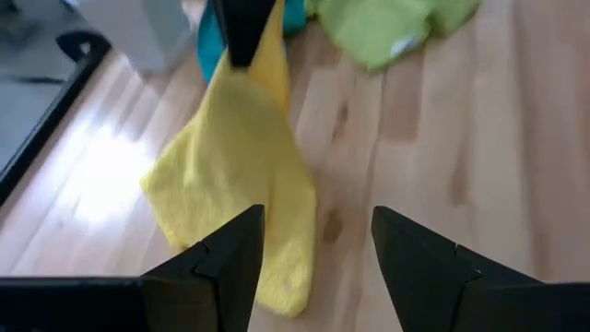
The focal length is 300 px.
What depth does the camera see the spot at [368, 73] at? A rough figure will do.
0.36 m
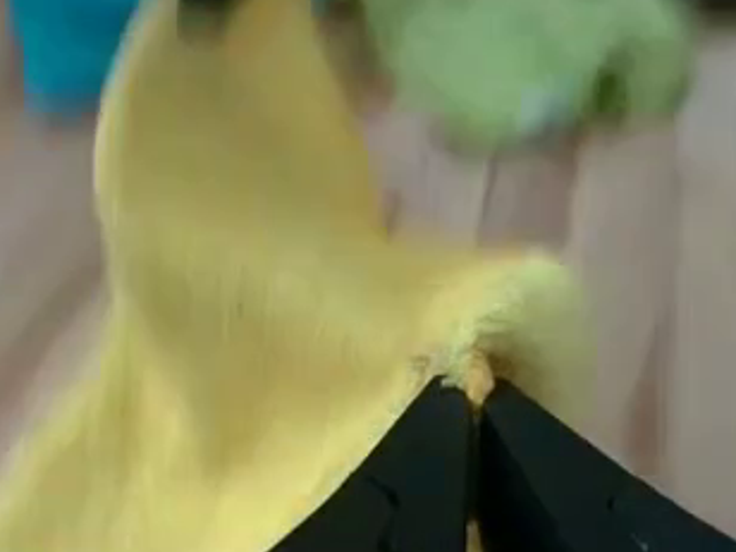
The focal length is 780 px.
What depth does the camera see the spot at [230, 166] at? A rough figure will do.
0.21 m
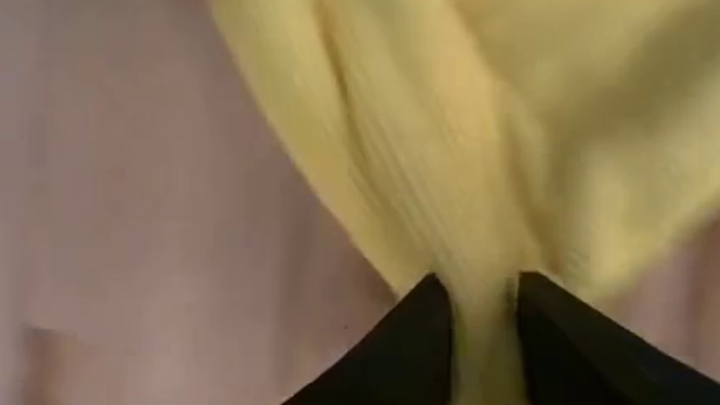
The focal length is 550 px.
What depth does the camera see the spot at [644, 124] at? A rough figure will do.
0.10 m
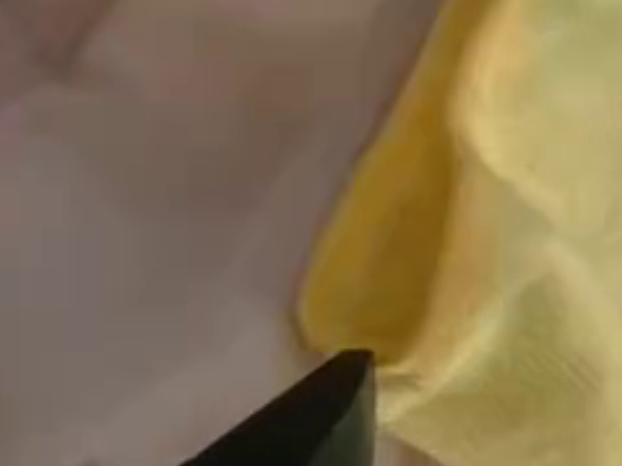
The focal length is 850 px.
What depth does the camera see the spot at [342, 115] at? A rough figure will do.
0.13 m
